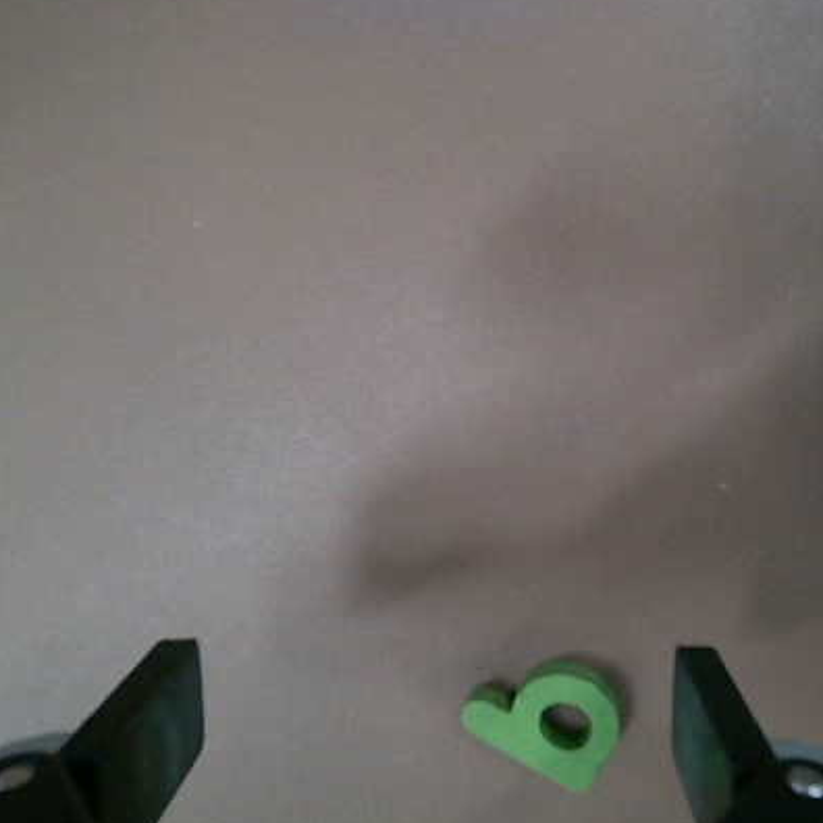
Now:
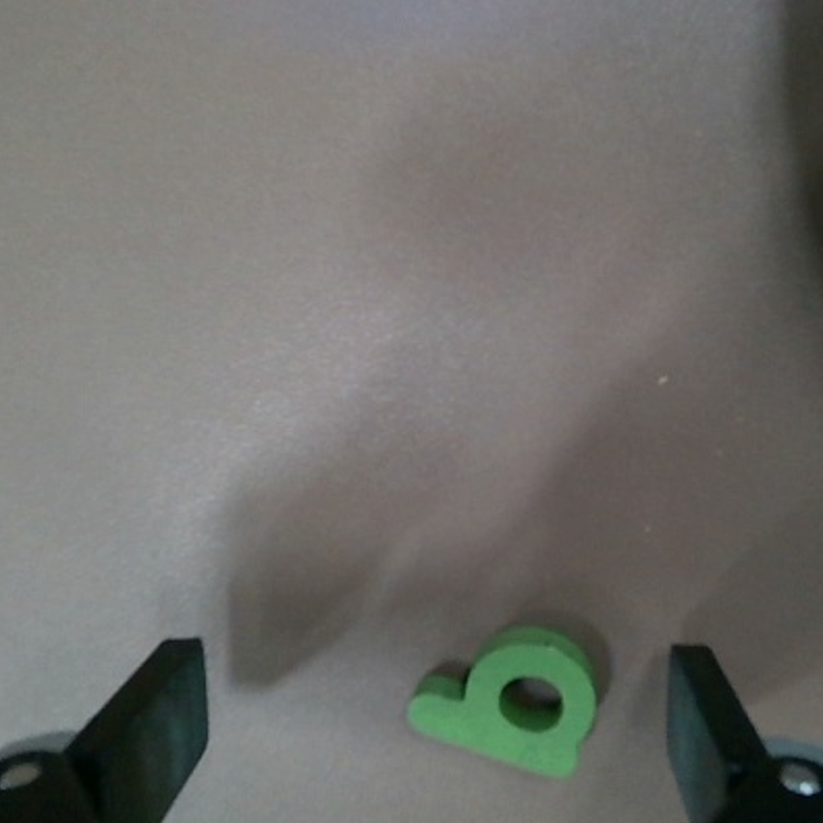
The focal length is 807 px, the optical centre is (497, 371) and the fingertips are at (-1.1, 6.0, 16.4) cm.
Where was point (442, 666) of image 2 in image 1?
[494, 681]
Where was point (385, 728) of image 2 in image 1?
[440, 722]
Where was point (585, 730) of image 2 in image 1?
[606, 756]
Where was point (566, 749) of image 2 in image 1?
[587, 768]
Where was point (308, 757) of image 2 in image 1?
[368, 733]
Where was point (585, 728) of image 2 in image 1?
[606, 754]
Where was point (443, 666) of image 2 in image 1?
[496, 681]
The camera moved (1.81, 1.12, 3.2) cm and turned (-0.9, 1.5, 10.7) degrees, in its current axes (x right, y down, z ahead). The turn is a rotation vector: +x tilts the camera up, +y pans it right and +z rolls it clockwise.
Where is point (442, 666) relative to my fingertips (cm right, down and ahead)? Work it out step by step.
In image 1: (494, 681)
Lens distortion: small
Corrected for the turn = (494, 681) rotated by (0.9, -1.5, -10.7) degrees = (529, 664)
Disparity in x = 529 - 442 = 87 px
Pixels from centre = 529 - 497 = 32 px
Depth = (focal length * move right - pixels from centre * move ahead) / disparity = (807 * 1.81 - 32 * 3.2) / 87 = (1460.67 - 102.4) / 87 = 1358.27 / 87 = 15.6 cm
Right of the camera = (x - centre x) * depth / focal length = (442 - 497) * 15.6 / 807 = -1.1 cm
Down from the camera = (y - centre y) * depth / focal length = (666 - 371) * 15.6 / 807 = 5.7 cm
From the fingertips = (right, down, depth) - fingertips = (-1.1, 5.7, 15.6) - (-1.1, 6.0, 16.4) = (0.0, -0.3, -0.8) cm
Would closing now pinch that exact spot? yes
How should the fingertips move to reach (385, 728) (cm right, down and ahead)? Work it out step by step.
In image 1: (440, 722)
Lens distortion: small
Corrected for the turn = (440, 722) rotated by (0.9, -1.5, -10.7) degrees = (484, 714)
Disparity in x = 484 - 385 = 99 px
Pixels from centre = 484 - 497 = -13 px
Depth = (focal length * move right - pixels from centre * move ahead) / disparity = (807 * 1.81 - (-13) * 3.2) / 99 = (1460.67 - (-41.6)) / 99 = 1502.27 / 99 = 15.2 cm
Right of the camera = (x - centre x) * depth / focal length = (385 - 497) * 15.2 / 807 = -2.1 cm
Down from the camera = (y - centre y) * depth / focal length = (728 - 371) * 15.2 / 807 = 6.7 cm
From the fingertips = (right, down, depth) - fingertips = (-2.1, 6.7, 15.2) - (-1.1, 6.0, 16.4) = (-1.0, 0.7, -1.2) cm
Would closing now pinch that exact spot? yes
